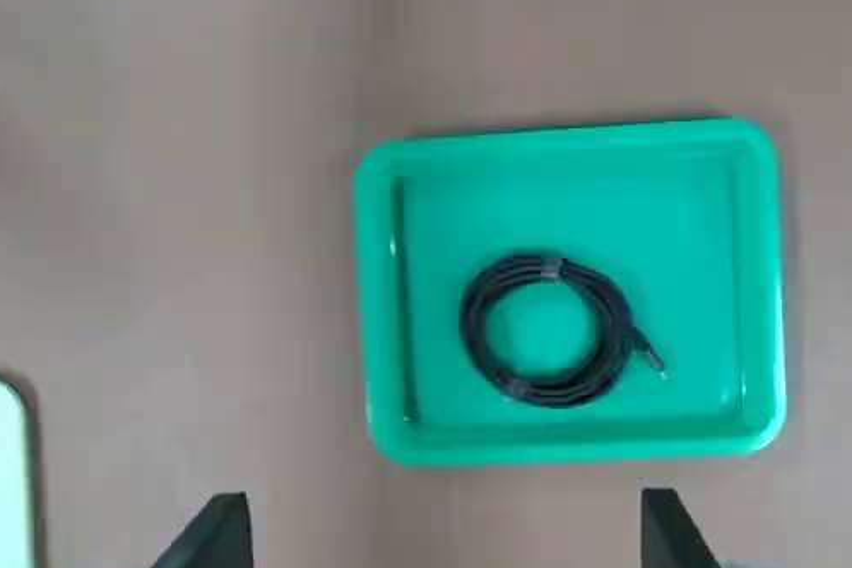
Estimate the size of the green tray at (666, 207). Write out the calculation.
Real size ≈ 33.9 cm
Edge pixels: (360, 303), (781, 285)
Size in pixels = √((781 − 360)² + (303 − 285)²) = 421 px
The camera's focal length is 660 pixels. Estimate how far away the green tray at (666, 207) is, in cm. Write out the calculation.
Distance = focal length × real size ÷ size in pixels = 660 × 33.9 ÷ 421 = 53.1 cm
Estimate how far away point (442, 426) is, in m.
0.568
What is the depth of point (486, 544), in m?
0.569
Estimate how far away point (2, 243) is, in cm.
59.2
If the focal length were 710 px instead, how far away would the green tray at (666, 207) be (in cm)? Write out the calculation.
Distance = focal length × real size ÷ size in pixels = 710 × 33.9 ÷ 421 = 57.2 cm
